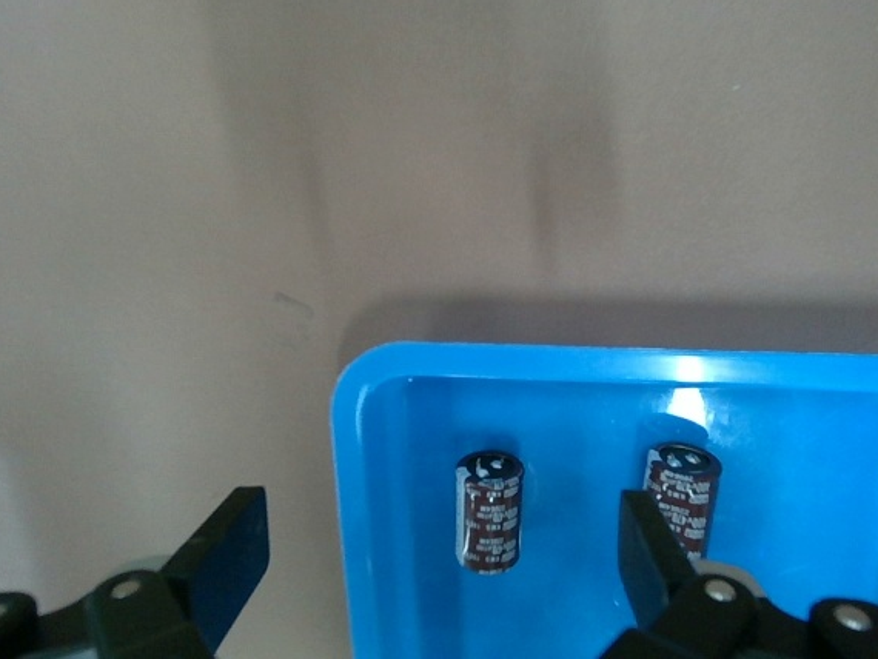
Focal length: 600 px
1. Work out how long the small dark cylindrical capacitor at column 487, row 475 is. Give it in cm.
5.2
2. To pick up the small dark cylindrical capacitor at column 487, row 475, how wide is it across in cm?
2.7
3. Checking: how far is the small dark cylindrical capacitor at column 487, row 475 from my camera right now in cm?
25.6
